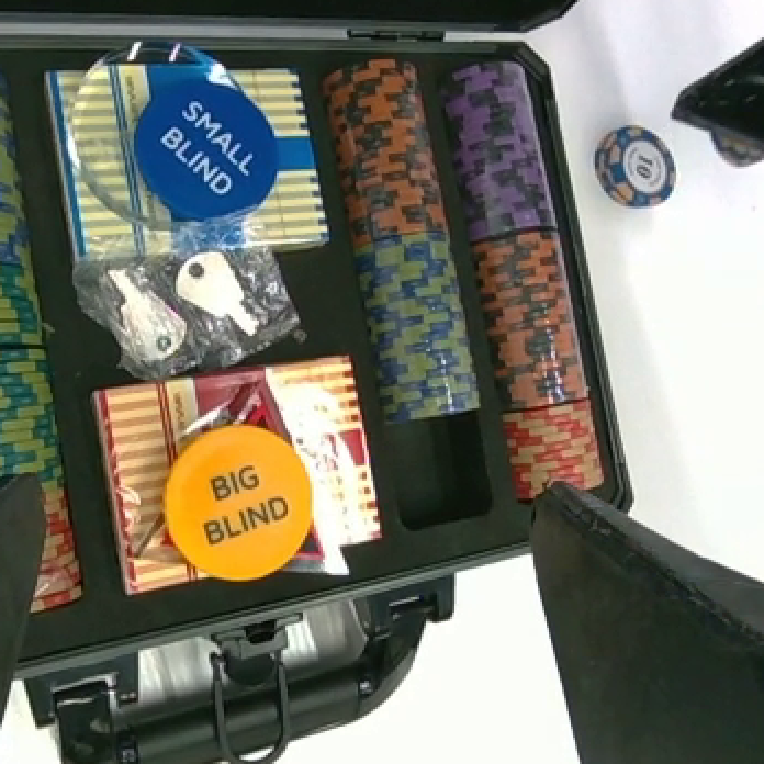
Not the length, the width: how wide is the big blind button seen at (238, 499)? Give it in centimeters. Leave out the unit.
4.8
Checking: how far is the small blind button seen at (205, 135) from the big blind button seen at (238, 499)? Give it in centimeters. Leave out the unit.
11.9
